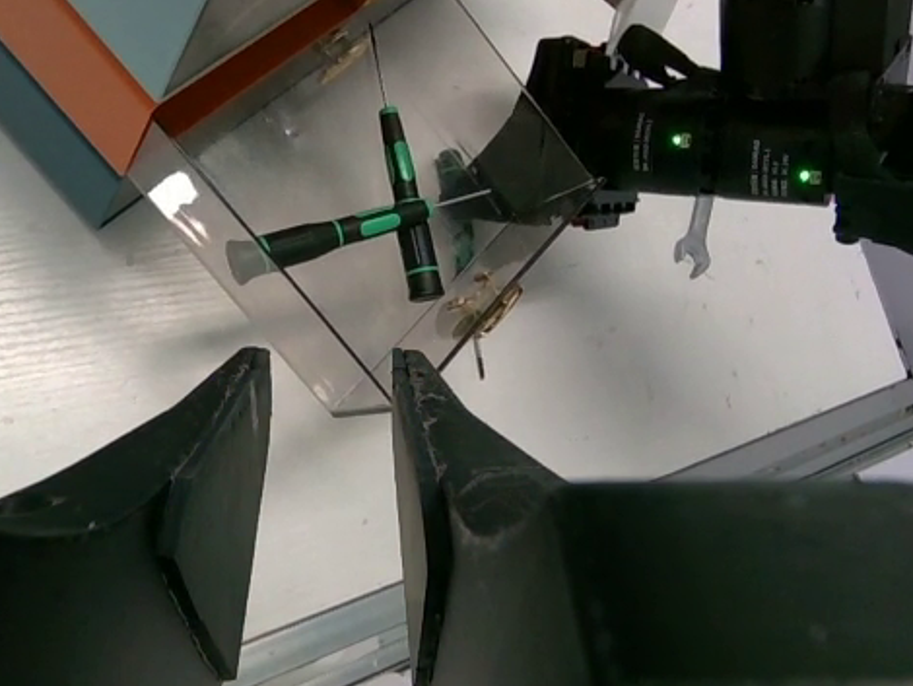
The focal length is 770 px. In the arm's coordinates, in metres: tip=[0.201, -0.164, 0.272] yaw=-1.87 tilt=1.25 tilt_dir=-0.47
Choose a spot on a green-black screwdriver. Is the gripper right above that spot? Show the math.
Green-black screwdriver: pixel (300, 243)
Spot straight below the gripper: (101, 463)
Error right in the picture ≈ 0.055 m
Error up in the picture ≈ 0.086 m
Picture right, in the arm's axes = (cos(yaw), sin(yaw)) = (cos(-1.87), sin(-1.87)) = (-0.295, -0.956)
Picture up, in the arm's axes = (-sin(yaw), cos(yaw)) = (0.956, -0.295)
Move = error right * picture right + error up * picture up = 0.055 * (-0.295, -0.956) + 0.086 * (0.956, -0.295) = (0.066, -0.078) m
Target = tip + move = (0.201, -0.164) + (0.066, -0.078) = (0.267, -0.242) m
Distance to move = sqrt(0.066^2 + (-0.078)^2) = 0.102 m
Lined up (within 0.02 m)? 0.102 >= 0.02, so no
